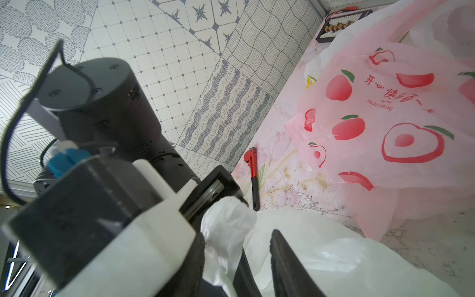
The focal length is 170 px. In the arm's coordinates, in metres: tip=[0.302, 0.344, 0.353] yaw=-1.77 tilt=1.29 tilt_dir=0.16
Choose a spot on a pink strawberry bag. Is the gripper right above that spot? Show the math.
Pink strawberry bag: at (381, 126)
Going straight down, the gripper lands at: (377, 265)
Gap right in the picture ≈ 0.082 m
Gap up in the picture ≈ 0.173 m
Picture right, in the arm's axes = (cos(yaw), sin(yaw)) = (cos(-1.77), sin(-1.77)) = (-0.198, -0.980)
Picture up, in the arm's axes = (-sin(yaw), cos(yaw)) = (0.980, -0.198)
Move = gap right × picture right + gap up × picture up = 0.082 × (-0.198, -0.980) + 0.173 × (0.980, -0.198) = (0.153, -0.115) m
New position = tip + move = (0.302, 0.344) + (0.153, -0.115) = (0.455, 0.229) m
Length of the move = √(0.153² + (-0.115)²) = 0.191 m
Lined up (within 0.02 m)? 0.191 ≥ 0.02, so no
